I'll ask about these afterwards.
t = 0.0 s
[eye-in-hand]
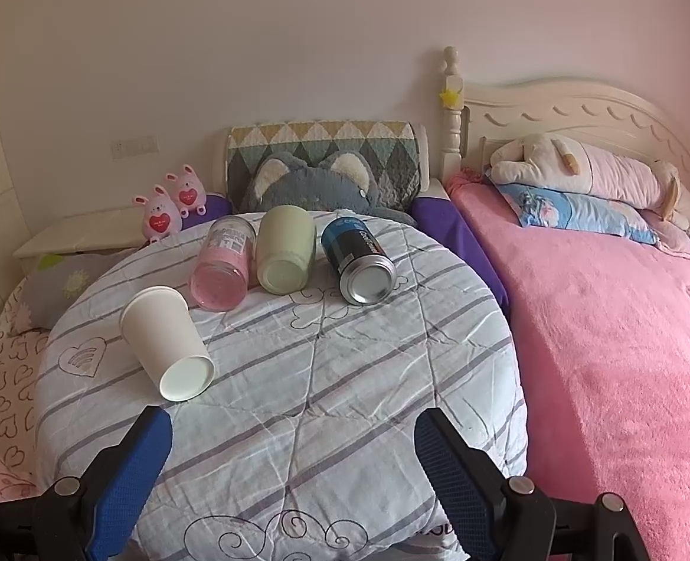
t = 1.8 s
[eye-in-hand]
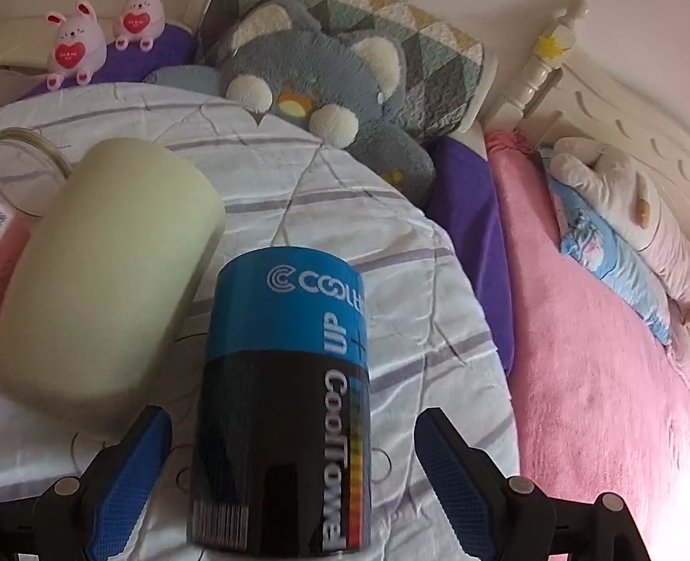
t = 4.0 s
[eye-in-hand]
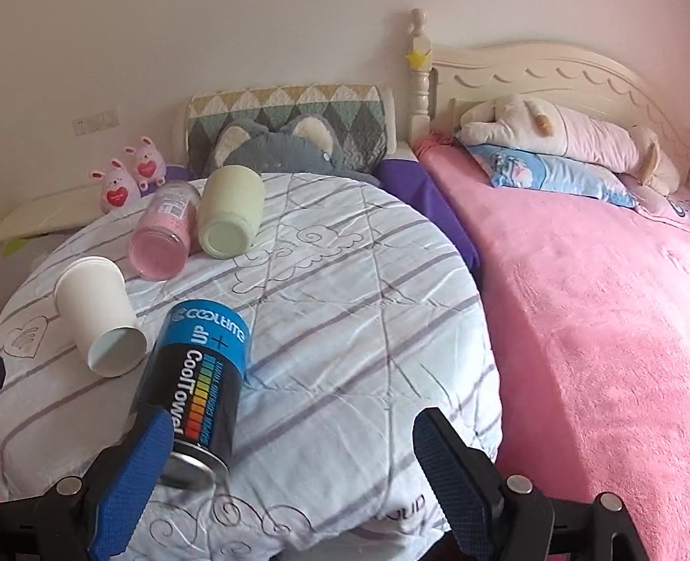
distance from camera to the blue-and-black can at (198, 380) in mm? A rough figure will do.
182 mm.

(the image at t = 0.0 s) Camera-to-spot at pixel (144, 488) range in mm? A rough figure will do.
76 mm.

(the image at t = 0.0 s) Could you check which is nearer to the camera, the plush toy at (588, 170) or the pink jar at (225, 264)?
The pink jar.

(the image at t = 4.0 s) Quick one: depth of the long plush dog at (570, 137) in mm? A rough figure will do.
1043 mm.

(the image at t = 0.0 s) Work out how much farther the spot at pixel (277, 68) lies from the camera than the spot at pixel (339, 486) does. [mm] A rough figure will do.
979 mm.

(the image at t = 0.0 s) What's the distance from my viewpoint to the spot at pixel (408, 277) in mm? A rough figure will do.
456 mm.

